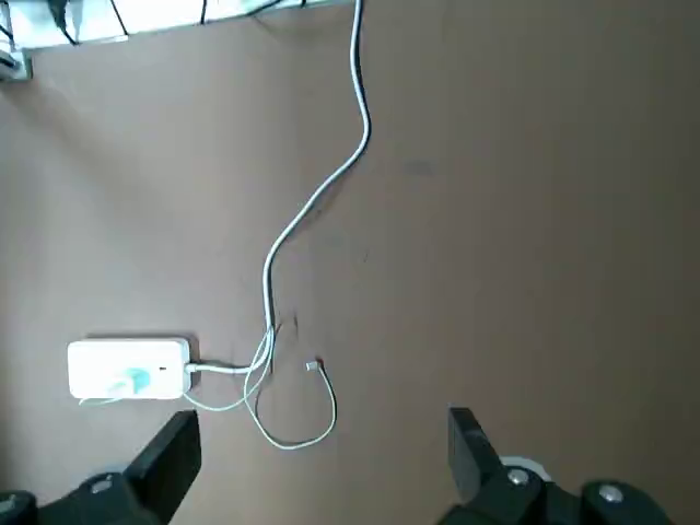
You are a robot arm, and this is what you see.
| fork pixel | Not in view. |
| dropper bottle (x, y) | Dropper bottle not found. |
